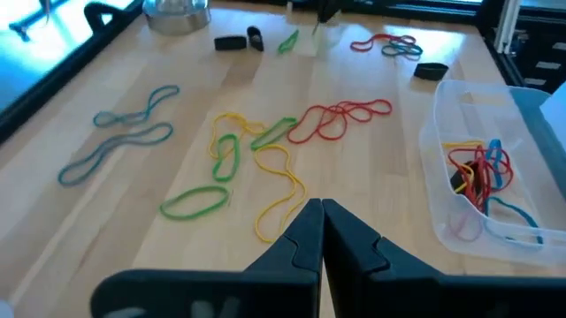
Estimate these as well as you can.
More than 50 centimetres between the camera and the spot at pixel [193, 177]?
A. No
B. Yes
A

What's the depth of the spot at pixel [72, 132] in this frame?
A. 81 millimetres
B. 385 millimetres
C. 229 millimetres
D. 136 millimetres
B

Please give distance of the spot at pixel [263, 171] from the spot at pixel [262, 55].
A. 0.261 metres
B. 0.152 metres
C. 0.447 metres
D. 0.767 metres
A

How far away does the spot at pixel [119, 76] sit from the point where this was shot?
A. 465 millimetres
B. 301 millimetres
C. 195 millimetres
A

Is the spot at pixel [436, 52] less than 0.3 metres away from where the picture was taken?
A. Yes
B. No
B

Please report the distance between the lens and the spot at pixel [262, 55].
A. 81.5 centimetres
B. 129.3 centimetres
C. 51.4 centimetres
C

